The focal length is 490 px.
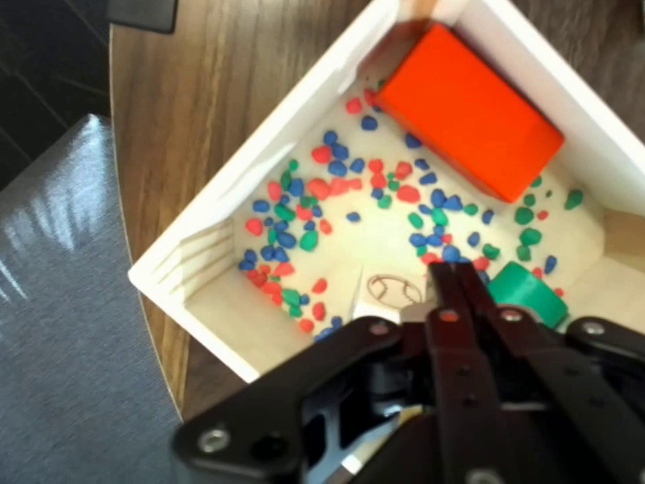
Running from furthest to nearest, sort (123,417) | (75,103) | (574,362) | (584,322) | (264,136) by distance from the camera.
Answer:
1. (75,103)
2. (123,417)
3. (264,136)
4. (584,322)
5. (574,362)

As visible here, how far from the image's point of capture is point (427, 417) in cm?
8.7

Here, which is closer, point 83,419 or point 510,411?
point 510,411

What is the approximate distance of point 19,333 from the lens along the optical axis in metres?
0.922

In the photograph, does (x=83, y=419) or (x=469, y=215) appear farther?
(x=83, y=419)

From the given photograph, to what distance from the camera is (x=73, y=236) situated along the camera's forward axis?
89.1 cm

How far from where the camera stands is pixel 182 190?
0.210 m

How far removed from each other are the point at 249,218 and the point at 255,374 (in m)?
0.073

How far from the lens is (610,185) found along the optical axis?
0.171 metres

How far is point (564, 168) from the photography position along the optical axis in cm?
19.2

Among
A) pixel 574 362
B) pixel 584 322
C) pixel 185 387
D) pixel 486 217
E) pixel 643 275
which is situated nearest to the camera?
pixel 574 362

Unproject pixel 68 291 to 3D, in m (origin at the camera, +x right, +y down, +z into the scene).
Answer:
(-0.442, 0.087, 0.900)

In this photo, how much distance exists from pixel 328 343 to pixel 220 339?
0.055 meters

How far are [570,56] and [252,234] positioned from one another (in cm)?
14.5

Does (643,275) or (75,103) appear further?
(75,103)

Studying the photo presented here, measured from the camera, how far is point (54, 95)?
1263 mm

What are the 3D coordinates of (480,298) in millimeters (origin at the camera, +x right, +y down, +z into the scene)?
(46, 16, 140)

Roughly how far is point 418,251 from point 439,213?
0.059 ft

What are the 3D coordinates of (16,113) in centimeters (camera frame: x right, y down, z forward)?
(-75.2, -31.6, 128.0)

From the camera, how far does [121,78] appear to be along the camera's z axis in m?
0.204

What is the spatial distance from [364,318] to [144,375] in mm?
884

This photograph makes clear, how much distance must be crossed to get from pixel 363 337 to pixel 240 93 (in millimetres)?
125

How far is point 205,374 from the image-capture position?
0.224m
